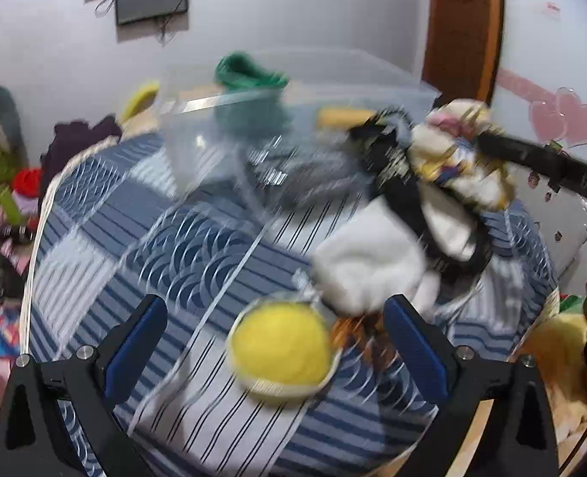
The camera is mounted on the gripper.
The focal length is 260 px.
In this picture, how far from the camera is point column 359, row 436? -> 103 millimeters
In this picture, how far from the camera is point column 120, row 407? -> 97 millimeters
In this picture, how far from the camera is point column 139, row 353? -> 74 millimeters
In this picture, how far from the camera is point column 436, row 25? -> 1351 millimeters
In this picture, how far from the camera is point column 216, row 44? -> 1130 millimeters
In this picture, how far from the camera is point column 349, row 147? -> 182 millimeters
